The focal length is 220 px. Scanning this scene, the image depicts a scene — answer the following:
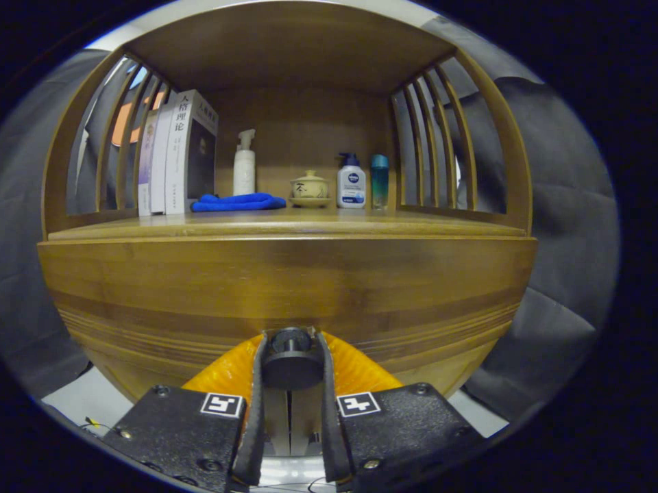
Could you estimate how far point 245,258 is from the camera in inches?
4.75

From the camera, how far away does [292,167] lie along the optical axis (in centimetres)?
45.6

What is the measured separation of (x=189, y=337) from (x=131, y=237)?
95mm

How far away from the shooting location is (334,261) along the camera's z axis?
0.431 ft

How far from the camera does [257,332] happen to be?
0.133 meters

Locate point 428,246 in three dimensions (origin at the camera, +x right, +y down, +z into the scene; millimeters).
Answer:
(69, 0, 142)

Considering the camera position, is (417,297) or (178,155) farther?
(178,155)

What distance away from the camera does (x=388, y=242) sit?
0.446 ft

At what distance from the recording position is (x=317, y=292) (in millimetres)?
134

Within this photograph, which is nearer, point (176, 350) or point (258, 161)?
point (176, 350)

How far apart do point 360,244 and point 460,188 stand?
29.4cm

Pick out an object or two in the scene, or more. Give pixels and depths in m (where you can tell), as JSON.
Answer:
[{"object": "round dark drawer knob", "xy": [291, 358], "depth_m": 0.098}, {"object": "wooden countertop", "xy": [290, 220]}]

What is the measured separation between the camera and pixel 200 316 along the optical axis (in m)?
0.124

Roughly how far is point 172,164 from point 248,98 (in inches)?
11.60

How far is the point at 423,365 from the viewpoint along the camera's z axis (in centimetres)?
17.4

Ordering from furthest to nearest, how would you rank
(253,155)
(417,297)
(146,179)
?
(253,155) > (146,179) > (417,297)

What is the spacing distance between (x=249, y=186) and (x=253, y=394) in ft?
1.410

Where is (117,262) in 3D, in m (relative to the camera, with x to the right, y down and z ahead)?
(-0.148, 0.013, 0.102)
